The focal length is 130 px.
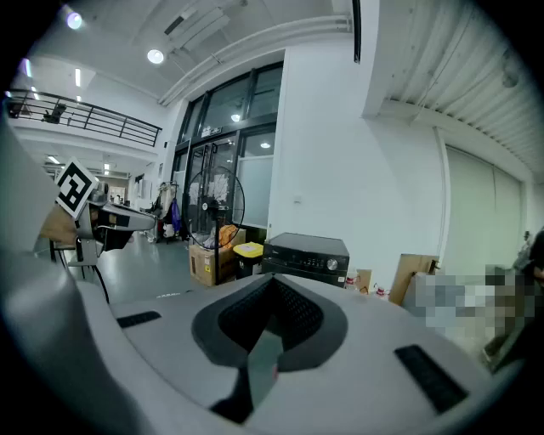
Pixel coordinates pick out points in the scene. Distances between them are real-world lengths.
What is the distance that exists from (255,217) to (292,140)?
1367 millimetres

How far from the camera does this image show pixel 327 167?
4.644ft

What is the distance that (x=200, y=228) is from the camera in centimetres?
275.5

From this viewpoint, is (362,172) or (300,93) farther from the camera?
(300,93)

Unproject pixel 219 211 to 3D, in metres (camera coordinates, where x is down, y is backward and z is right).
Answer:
(0.006, -1.159, -0.499)

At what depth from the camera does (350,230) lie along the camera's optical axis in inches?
51.84

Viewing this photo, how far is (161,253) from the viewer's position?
2055 mm

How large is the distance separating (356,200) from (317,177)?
1.740 ft

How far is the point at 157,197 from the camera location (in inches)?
121.87

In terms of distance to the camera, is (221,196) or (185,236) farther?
(185,236)

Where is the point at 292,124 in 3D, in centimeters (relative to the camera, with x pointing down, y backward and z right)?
(-119.8, -157.9, 28.1)

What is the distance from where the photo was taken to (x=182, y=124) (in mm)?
3355

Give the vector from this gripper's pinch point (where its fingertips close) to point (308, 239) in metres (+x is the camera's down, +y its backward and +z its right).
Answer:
(0.207, -1.015, 0.336)

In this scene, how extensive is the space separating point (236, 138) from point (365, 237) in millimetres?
2685

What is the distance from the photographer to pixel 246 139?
238.6cm

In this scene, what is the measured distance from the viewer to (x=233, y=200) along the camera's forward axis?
92.98 inches

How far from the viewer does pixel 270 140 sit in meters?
2.166

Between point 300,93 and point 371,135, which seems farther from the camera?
point 300,93

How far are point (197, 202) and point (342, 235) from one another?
2973 mm

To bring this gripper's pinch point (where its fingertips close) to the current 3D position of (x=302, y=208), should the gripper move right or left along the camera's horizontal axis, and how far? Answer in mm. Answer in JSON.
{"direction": "right", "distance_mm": 369}

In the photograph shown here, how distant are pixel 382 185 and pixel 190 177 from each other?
390.2 cm

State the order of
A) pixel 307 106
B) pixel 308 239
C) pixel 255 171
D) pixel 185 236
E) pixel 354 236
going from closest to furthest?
pixel 308 239
pixel 354 236
pixel 307 106
pixel 255 171
pixel 185 236

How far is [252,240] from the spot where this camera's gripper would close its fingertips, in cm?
238.4

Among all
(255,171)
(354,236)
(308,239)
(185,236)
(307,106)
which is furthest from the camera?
(185,236)

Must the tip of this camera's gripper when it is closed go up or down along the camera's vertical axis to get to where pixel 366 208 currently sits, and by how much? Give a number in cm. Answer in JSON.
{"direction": "up", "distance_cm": 7.4}

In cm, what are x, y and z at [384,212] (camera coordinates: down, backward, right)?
(2.6, -115.8, 124.3)

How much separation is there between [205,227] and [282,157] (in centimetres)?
224.8
